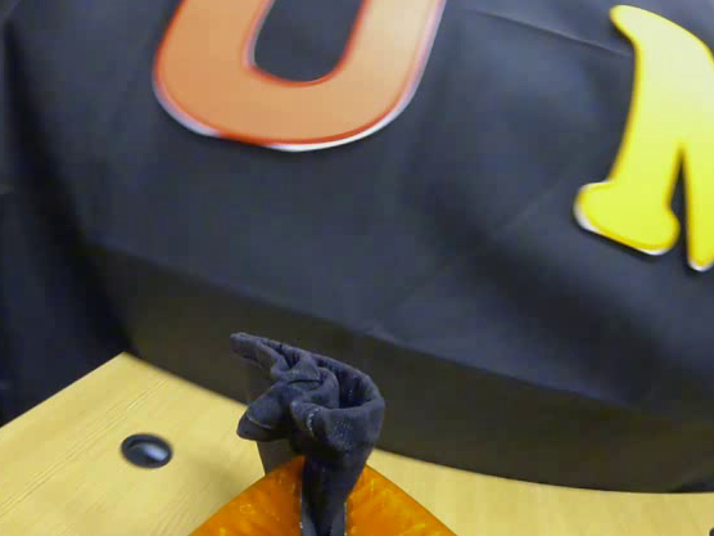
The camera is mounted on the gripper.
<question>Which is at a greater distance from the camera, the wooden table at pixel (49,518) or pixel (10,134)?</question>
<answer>It's pixel (10,134).</answer>
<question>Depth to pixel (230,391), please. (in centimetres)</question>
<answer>I'd estimate 45.3 cm.</answer>
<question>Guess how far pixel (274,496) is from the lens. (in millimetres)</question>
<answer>I'd say 98 mm.</answer>
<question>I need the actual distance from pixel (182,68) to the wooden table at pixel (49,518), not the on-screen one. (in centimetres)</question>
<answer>Close to 46.8 cm.</answer>
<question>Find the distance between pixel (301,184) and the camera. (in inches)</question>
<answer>Somewhere near 12.9 in.</answer>
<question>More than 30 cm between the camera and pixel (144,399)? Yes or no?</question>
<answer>yes</answer>
